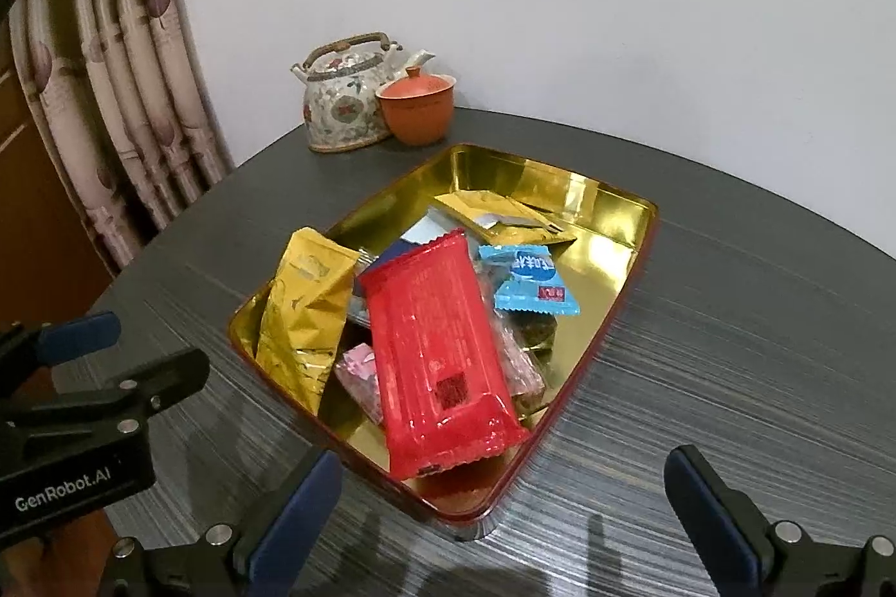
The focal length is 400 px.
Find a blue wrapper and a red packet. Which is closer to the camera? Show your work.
Blue wrapper: pixel (534, 278), depth ≈ 20.8 cm
Red packet: pixel (437, 349), depth ≈ 17.4 cm
Depths: 17.4 < 20.8
Closer to the camera: red packet
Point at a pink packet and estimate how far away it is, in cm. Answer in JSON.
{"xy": [360, 378], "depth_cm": 19.1}
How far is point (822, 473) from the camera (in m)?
0.181
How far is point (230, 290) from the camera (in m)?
0.281
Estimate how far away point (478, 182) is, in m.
0.331
